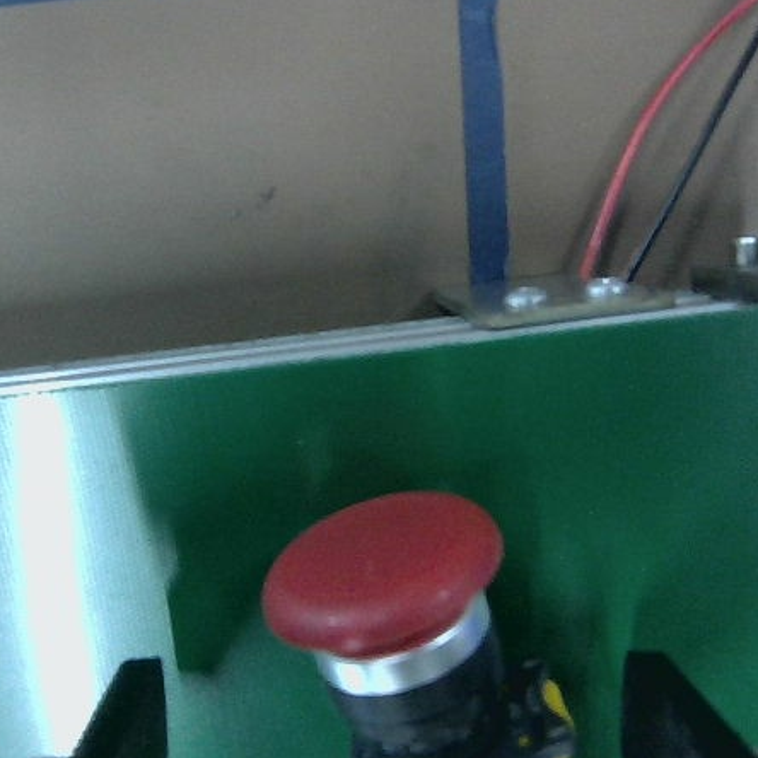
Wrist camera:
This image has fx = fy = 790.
Lengthwise, the red-capped button located at (x=386, y=571) comes in at around 4.0 cm.
